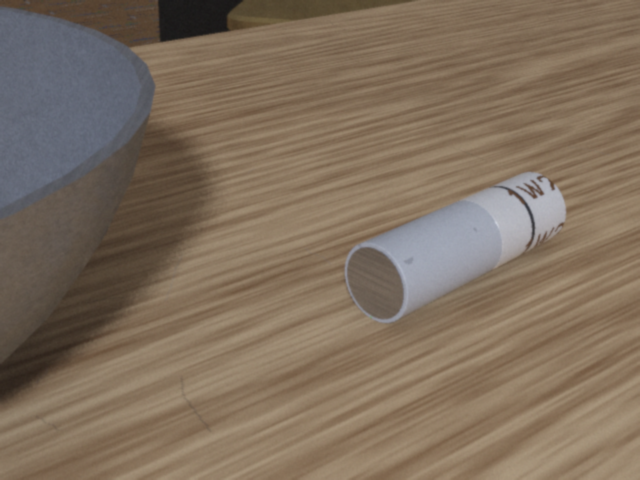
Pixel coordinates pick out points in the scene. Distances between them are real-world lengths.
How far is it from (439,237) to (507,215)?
2.7cm

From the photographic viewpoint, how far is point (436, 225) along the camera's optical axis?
0.247 m

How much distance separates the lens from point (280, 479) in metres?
0.189

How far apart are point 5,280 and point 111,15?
344.5cm

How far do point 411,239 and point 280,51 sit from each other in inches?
9.98

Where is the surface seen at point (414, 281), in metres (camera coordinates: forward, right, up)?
(0.234, 0.023, -0.010)

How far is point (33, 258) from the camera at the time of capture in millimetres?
155

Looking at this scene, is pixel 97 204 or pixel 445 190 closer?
pixel 97 204

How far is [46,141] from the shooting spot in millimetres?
247

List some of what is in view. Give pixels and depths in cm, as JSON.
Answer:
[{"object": "battery", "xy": [452, 246], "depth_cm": 24.4}]

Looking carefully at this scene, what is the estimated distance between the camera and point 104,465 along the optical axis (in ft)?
0.629

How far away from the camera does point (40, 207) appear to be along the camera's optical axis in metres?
0.149

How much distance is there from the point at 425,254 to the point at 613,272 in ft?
0.214

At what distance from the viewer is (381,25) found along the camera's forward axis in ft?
1.723

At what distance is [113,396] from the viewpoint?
0.697 ft

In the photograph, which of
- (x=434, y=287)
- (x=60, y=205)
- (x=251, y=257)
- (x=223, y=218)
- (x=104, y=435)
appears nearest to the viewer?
(x=60, y=205)

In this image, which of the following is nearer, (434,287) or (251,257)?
(434,287)

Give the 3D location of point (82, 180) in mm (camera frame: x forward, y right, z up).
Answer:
(157, -38, 10)
